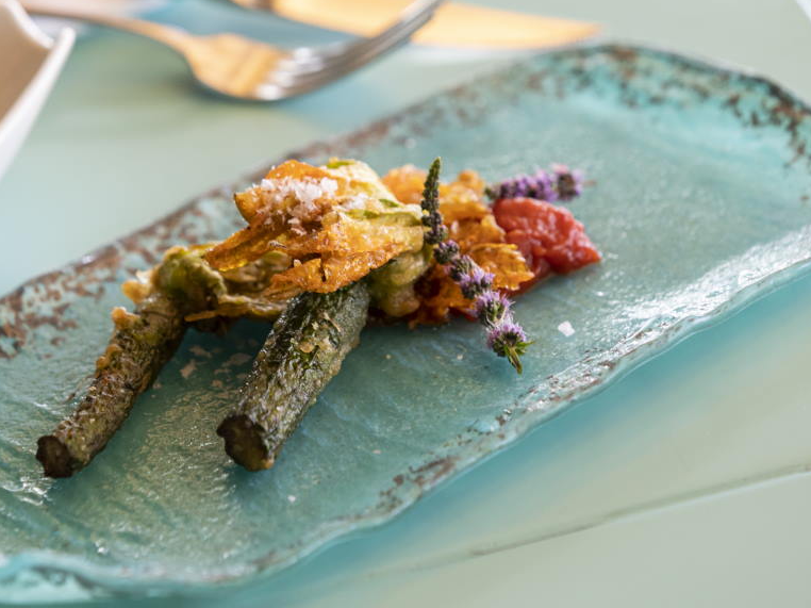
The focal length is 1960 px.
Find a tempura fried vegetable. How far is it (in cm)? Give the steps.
Pixel: (153, 344)
Edge pixels: (40, 464), (274, 251)
Apparent size = √((274 - 40)² + (464 - 251)²) = 316 px
Real size ≈ 7.2 cm
Depth = focal length · real size / apparent size = 1960 · 7.2 / 316 = 44.7 cm
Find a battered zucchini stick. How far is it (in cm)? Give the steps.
Pixel: (115, 384)
Edge pixels: (50, 477), (172, 300)
Apparent size = √((172 - 50)² + (477 - 300)²) = 215 px
Real size ≈ 4.8 cm
Depth = focal length · real size / apparent size = 1960 · 4.8 / 215 = 43.8 cm
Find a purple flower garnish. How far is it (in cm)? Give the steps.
Pixel: (473, 279)
Edge pixels: (427, 174), (520, 373)
Apparent size = √((520 - 427)² + (373 - 174)²) = 220 px
Real size ≈ 4.9 cm
Depth = focal length · real size / apparent size = 1960 · 4.9 / 220 = 43.7 cm
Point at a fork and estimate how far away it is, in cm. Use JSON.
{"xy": [199, 51], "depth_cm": 57.3}
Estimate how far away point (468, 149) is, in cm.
51.5
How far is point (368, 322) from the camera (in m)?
0.451
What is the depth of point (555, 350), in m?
0.440
